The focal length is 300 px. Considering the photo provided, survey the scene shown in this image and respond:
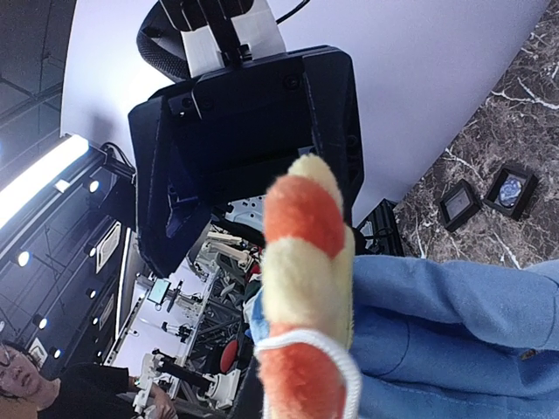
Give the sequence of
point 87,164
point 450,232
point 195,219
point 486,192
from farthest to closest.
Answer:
1. point 87,164
2. point 450,232
3. point 486,192
4. point 195,219

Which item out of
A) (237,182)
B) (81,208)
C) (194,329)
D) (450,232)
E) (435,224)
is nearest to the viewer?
(237,182)

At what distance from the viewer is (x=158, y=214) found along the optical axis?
95mm

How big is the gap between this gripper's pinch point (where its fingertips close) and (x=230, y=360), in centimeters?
283.6

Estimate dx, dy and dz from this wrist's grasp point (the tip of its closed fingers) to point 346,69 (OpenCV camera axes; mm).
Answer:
(28, -104, 7)

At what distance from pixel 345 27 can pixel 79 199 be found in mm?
4585

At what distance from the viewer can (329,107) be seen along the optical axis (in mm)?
92

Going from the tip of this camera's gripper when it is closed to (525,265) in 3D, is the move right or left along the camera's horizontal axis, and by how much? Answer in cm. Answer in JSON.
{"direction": "right", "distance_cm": 31.8}

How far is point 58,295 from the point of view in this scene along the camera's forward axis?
3534mm

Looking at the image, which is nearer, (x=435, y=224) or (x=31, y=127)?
(x=435, y=224)

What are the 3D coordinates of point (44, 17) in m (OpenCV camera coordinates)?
(-2.190, -1.859, 1.892)

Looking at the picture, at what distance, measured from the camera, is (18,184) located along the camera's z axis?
484 mm

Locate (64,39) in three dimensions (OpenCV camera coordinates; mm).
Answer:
(-2190, -1801, 2278)

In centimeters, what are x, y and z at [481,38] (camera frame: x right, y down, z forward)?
(41.5, -33.8, 42.1)

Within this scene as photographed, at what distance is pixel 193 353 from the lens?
3421 millimetres

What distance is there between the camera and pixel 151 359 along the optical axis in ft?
3.093

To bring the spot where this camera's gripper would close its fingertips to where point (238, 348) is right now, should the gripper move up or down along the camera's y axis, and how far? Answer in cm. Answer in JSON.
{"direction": "down", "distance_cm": 129.6}

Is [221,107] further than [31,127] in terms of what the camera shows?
No

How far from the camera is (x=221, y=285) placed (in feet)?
11.379

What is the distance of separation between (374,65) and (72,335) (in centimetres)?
521.6

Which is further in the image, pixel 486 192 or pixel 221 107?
pixel 486 192

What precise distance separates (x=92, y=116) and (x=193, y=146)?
76.3 centimetres

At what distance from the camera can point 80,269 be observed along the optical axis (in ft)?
13.240

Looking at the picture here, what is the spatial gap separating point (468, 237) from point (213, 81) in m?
0.445

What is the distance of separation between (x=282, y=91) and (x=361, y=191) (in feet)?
2.083

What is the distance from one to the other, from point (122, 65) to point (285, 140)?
0.658m

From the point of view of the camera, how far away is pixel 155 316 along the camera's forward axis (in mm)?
3509
